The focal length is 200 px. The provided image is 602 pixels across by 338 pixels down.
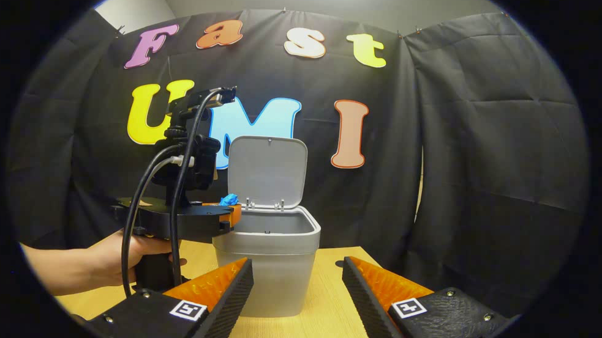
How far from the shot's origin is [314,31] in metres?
0.715

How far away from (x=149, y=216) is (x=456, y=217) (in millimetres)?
911

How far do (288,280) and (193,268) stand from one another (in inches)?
14.45

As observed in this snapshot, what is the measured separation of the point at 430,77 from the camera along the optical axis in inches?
27.12

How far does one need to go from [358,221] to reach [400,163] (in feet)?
1.132

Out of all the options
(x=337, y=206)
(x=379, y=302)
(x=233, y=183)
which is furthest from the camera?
(x=337, y=206)

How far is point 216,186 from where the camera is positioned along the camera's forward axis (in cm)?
65.3

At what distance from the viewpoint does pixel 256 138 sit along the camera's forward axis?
44.8cm

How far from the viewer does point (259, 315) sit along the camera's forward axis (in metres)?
0.319

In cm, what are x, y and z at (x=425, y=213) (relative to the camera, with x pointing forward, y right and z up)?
(71.2, 55.3, -21.6)

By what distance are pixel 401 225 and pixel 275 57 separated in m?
1.005

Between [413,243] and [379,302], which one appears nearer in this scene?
[379,302]

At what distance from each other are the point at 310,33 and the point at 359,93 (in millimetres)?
425

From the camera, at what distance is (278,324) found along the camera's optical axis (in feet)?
0.993

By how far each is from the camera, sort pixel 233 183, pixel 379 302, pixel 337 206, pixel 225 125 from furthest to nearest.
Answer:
pixel 337 206 > pixel 225 125 > pixel 233 183 > pixel 379 302

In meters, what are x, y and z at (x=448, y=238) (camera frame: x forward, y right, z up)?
(0.587, 0.618, -0.318)

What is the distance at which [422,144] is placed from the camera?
75.8 cm

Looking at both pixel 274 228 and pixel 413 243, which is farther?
pixel 413 243

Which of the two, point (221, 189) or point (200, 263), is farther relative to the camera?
point (221, 189)

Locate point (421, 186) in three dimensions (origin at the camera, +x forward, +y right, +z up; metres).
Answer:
(0.764, 0.550, -0.082)

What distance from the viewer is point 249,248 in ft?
0.936

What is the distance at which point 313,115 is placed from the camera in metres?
0.697

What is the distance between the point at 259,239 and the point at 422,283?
86.3 centimetres
